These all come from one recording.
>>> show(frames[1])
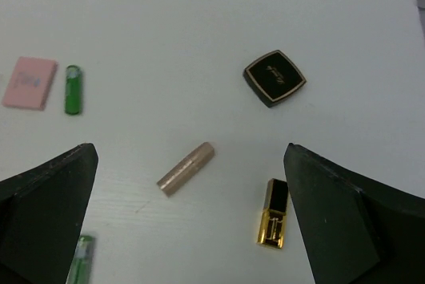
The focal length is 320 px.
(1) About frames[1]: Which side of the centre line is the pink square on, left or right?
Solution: Left
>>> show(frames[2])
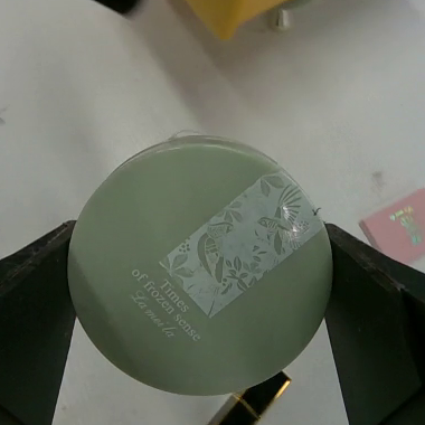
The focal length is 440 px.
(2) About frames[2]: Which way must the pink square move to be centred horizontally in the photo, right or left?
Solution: Left
